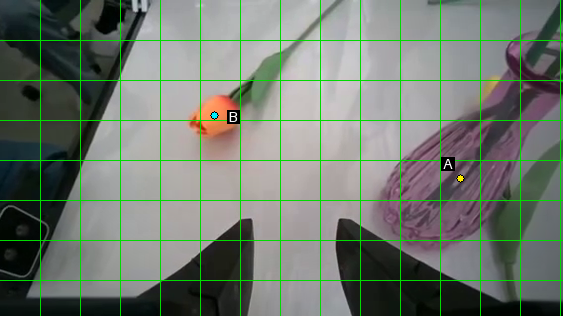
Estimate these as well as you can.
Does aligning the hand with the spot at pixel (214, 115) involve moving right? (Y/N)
N.

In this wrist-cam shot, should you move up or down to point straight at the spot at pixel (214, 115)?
up

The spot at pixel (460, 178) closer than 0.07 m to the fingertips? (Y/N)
N.

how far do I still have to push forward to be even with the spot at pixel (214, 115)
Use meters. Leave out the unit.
0.176

